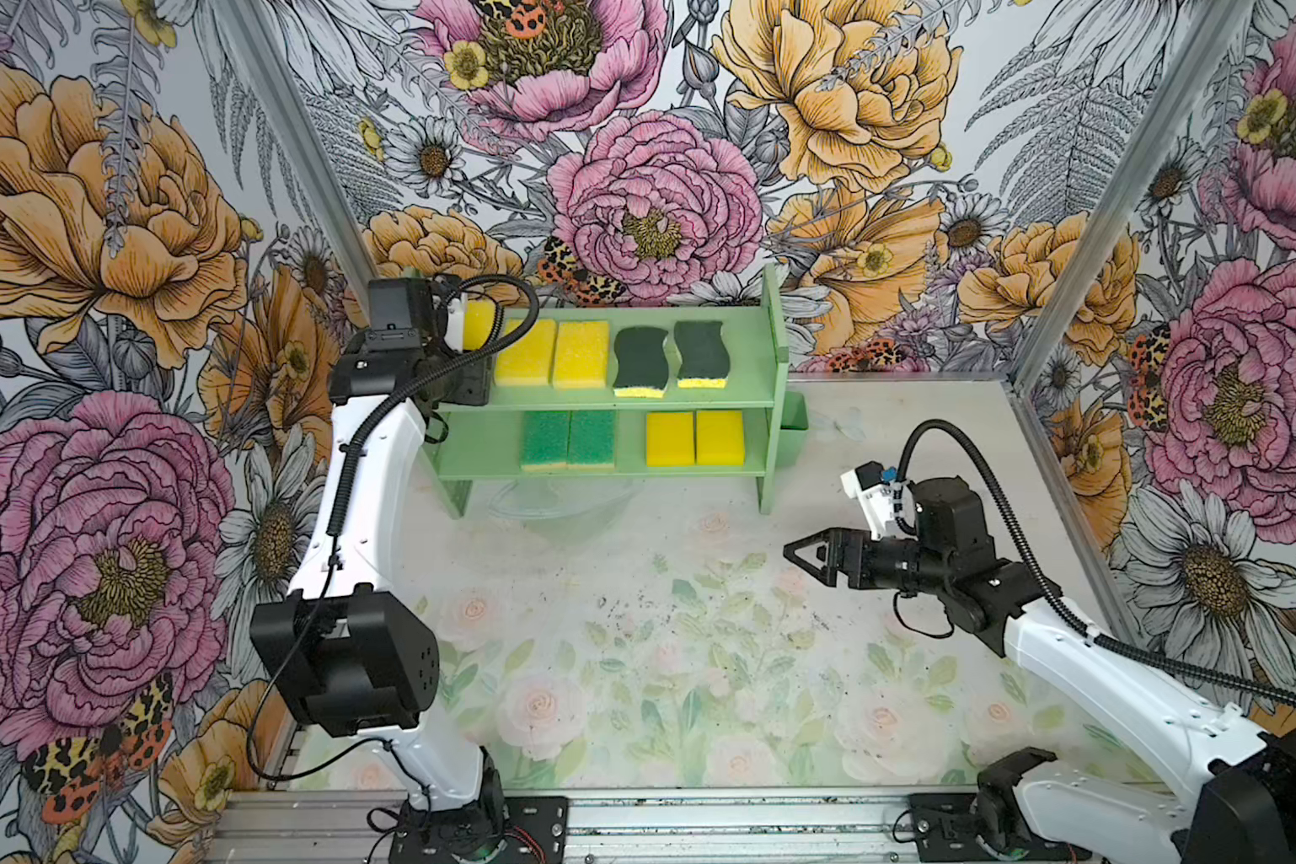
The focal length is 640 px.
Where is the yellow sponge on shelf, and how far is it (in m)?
(720, 434), 0.962 m
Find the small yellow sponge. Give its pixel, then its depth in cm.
(669, 434), 96.0 cm
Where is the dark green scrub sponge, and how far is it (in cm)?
(704, 365), 84.6 cm
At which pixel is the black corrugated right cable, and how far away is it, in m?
(906, 473), 0.737 m
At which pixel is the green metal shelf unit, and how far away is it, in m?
(585, 394), 0.834 m
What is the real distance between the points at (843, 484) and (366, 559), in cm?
51.9
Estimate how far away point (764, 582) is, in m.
0.972
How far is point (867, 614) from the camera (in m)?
0.934
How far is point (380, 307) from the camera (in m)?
0.611
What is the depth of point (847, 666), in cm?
89.0
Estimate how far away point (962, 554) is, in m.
0.637
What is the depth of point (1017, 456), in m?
1.153
